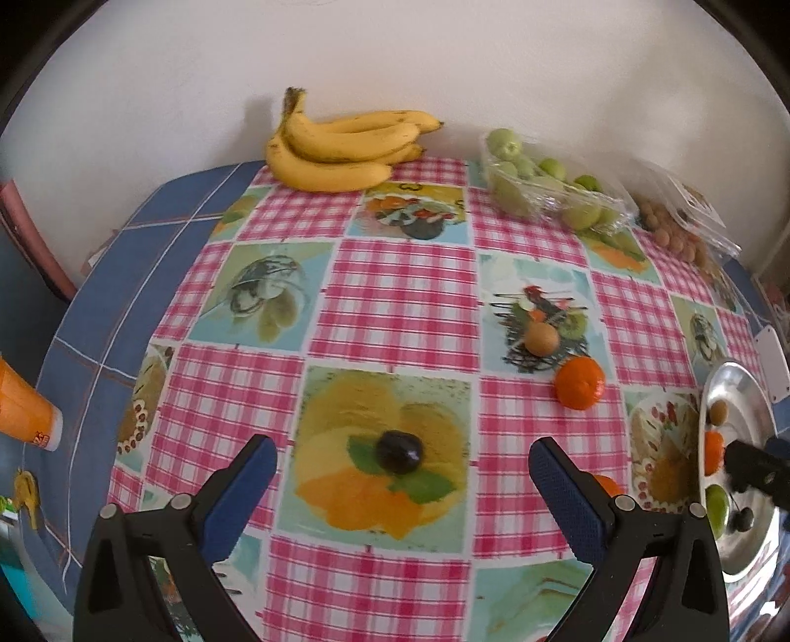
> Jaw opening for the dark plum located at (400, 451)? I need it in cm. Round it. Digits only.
3
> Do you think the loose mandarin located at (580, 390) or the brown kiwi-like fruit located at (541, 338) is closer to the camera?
loose mandarin
